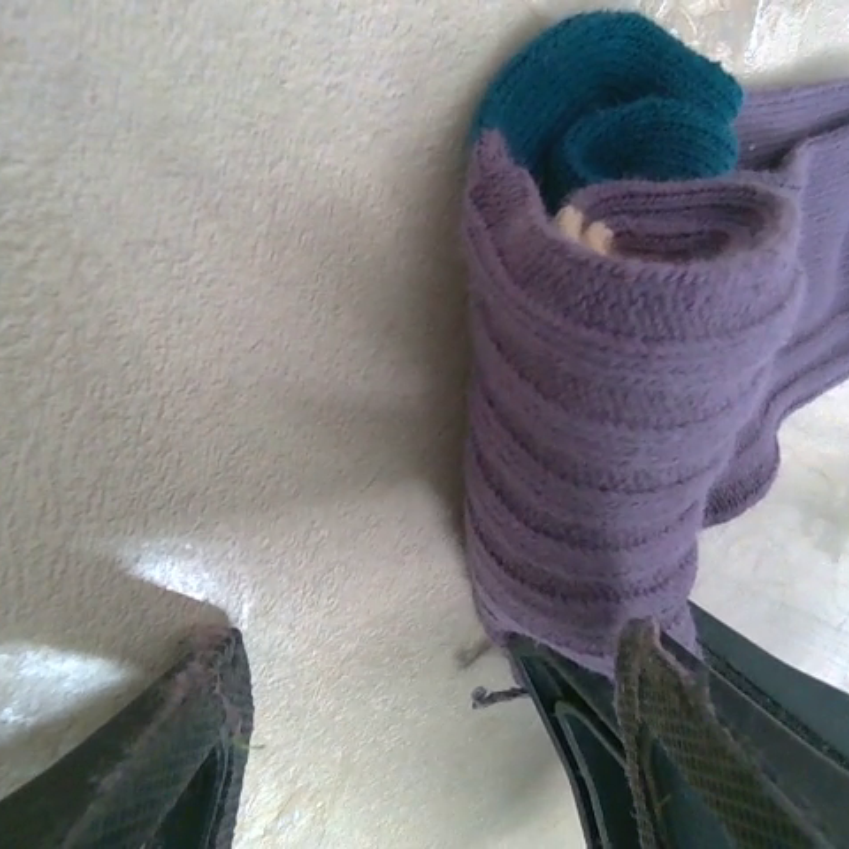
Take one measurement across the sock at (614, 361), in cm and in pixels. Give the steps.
Actual size ≈ 6.6 cm
Edges: (562, 652), (646, 182)
Size in pixels = √((646 − 562)² + (652 − 182)²) = 477 px
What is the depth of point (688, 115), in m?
0.098
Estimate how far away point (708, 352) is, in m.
0.074
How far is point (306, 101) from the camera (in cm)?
8.1
